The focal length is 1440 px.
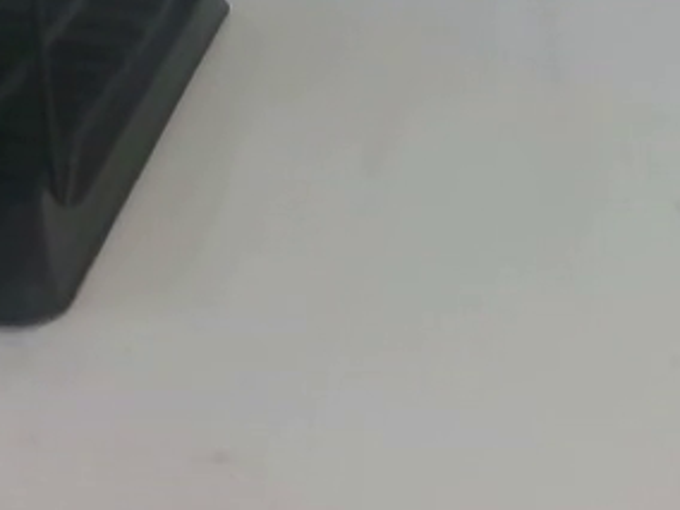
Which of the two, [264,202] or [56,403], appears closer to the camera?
[56,403]

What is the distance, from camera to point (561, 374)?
1.430 feet

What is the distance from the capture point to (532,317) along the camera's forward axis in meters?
0.463

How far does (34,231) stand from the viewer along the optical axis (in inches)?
17.32

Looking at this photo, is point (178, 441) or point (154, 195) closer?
point (178, 441)

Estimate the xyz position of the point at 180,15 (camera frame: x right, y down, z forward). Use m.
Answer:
(-0.069, -0.104, 0.624)

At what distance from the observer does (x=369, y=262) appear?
0.493 meters

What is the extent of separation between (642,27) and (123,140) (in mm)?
294

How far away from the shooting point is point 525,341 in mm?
452

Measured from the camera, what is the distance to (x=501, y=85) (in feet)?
2.080

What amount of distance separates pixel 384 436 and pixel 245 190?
0.521 feet

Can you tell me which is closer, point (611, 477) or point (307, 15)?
point (611, 477)

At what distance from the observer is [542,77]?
0.641m

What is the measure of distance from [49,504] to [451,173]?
0.232 meters

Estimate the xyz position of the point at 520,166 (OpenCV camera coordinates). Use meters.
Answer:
(0.070, -0.035, 0.561)

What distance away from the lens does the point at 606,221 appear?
522 mm

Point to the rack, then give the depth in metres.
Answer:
(49,221), 0.443 metres

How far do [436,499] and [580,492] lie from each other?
0.039 meters
